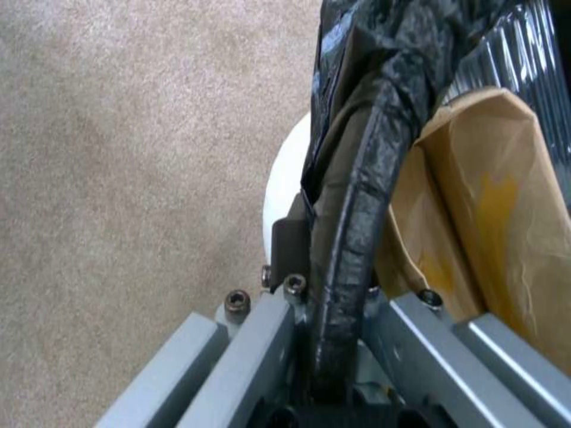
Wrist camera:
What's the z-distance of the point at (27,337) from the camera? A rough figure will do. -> Looks like 33 cm.
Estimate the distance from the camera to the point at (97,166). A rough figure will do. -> 40 cm from the camera.
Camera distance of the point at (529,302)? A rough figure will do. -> That's 11 cm.
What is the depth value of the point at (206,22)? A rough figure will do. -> I'd say 53 cm.
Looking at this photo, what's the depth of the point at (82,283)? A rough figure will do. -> Around 36 cm.
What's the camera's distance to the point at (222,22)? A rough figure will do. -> It's about 55 cm away.
